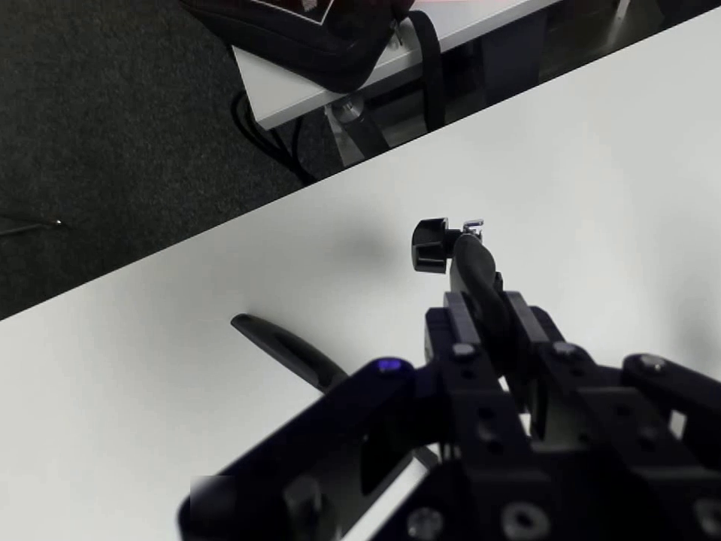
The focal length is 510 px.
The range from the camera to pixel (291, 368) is 47 cm.
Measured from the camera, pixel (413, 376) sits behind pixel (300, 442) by 2 cm.
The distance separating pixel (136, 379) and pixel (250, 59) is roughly 35 cm.
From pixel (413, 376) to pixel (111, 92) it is 168 cm.
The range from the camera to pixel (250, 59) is 53 cm.
